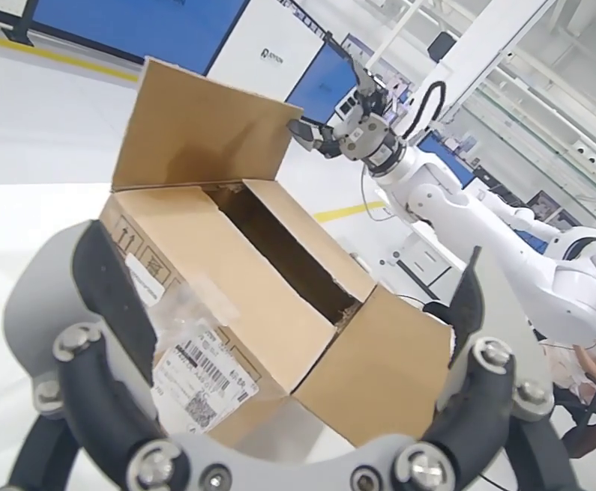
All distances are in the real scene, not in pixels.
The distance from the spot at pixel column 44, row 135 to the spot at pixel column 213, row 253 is 1624 mm.
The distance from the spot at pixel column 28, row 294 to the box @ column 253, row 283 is 269 mm.
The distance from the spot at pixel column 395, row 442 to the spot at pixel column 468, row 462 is 15 mm.
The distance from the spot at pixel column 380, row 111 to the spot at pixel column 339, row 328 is 291 mm.
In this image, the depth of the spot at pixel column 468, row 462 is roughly 64 mm.
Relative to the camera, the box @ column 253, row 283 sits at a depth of 344 mm.
